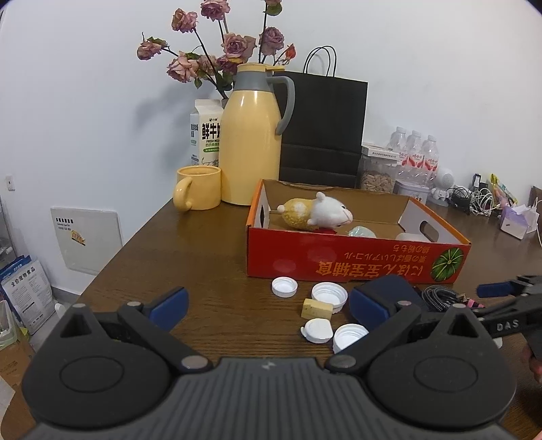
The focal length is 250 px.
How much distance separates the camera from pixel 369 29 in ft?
1.869

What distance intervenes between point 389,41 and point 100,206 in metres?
1.198

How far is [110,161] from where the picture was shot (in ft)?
2.514

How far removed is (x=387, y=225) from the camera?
19.93 inches

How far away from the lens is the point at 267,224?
0.437 m

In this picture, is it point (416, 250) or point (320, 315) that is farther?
point (416, 250)

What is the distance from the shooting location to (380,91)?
25.89 inches

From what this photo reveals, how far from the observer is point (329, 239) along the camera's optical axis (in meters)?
0.284

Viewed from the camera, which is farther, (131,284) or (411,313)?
(131,284)

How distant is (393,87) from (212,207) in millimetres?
663

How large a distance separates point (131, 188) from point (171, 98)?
348 mm

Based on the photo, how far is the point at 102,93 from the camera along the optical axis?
66.1 centimetres

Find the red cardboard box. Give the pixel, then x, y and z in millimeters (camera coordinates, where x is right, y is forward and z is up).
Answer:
(356,261), at (106, 297, -43)

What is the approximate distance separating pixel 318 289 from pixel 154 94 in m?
0.766

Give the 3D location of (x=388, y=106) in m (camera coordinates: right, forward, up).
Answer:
(0.377, 0.676, 0.379)

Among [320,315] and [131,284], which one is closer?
[320,315]

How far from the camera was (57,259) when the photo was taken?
0.952 metres

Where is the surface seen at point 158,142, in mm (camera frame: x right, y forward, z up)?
(-365, 743, 274)
